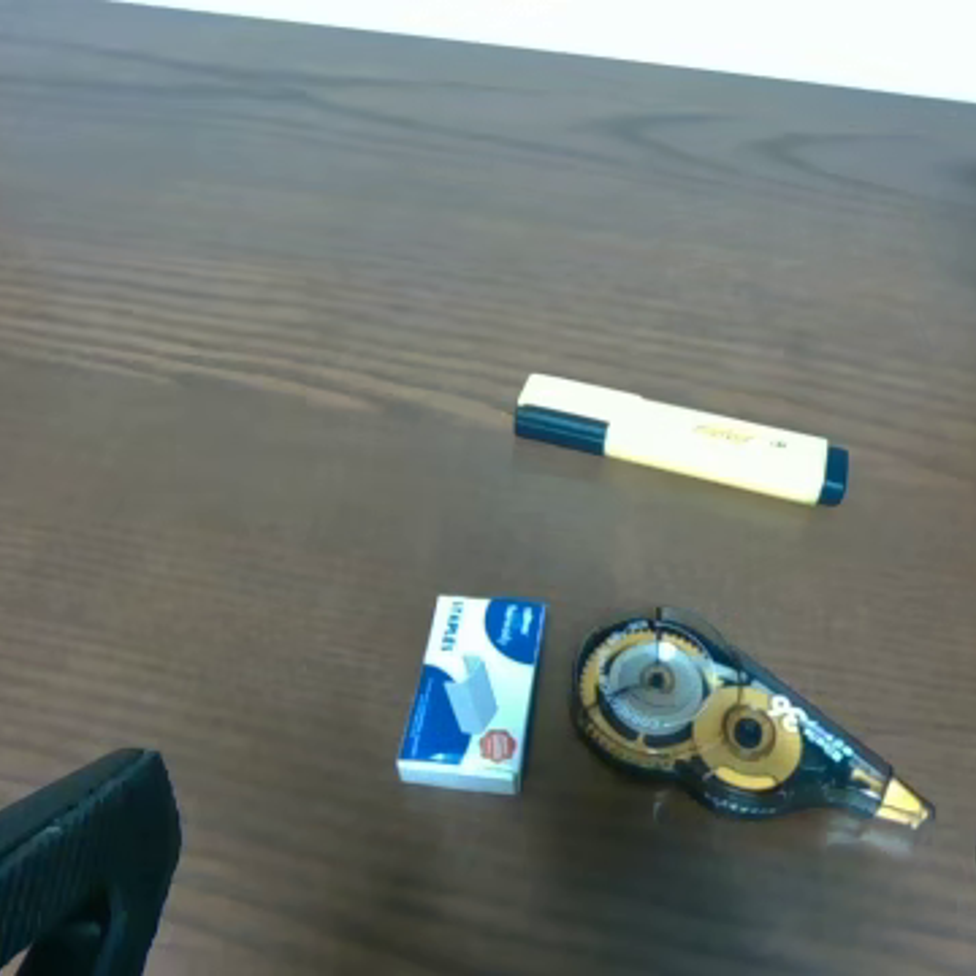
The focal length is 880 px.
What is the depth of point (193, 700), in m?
0.240
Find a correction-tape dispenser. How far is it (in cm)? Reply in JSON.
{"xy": [730, 727], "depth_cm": 23.1}
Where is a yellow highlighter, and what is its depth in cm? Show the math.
Pixel: (681, 445)
Endpoints: (515, 402), (846, 478)
Size in the image = √((846 − 515)² + (478 − 402)²) = 340 px
Actual size ≈ 11.7 cm
Distance = focal length × actual size / size in the image = 880 × 11.7 / 340 = 30.3 cm
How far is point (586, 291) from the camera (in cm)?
38.2
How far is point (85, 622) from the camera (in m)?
0.254
